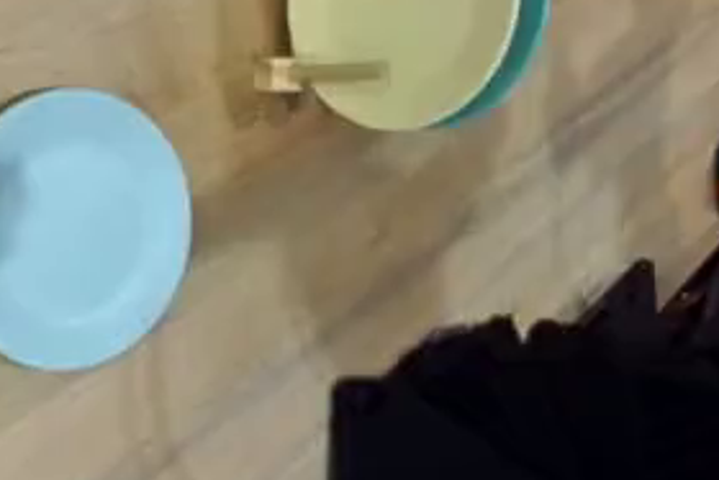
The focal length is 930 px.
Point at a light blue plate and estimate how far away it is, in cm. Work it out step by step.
Pixel: (68, 201)
Edge pixels: (68, 91), (68, 368)
Size in the image = 368 - 91 = 277 px
Physical size ≈ 11.3 cm
Distance = focal length · physical size / size in the image = 930 · 11.3 / 277 = 37.9 cm
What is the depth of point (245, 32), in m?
0.441
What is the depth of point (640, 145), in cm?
76.7
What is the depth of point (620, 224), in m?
0.761
